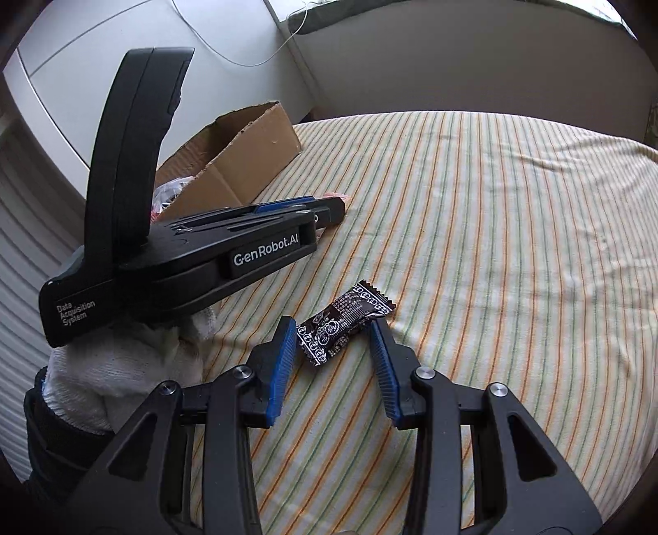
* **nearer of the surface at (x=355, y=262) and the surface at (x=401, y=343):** the surface at (x=401, y=343)
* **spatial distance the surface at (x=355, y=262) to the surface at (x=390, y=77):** 64.1 cm
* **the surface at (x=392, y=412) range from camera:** 7.0 cm
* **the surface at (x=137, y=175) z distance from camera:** 6.2 cm
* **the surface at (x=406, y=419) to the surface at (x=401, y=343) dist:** 5.6 cm
